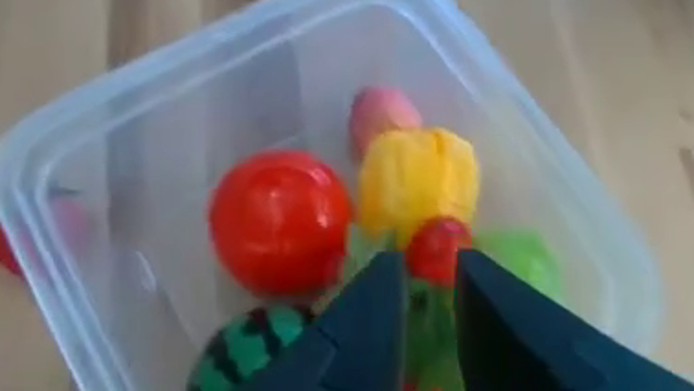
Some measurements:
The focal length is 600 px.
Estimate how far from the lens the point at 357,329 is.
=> 0.073 m
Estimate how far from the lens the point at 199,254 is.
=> 0.254 m
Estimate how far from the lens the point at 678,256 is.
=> 0.263 m
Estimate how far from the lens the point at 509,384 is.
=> 0.075 m
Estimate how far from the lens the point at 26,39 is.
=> 0.282 m
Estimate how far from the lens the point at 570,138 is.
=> 0.280 m
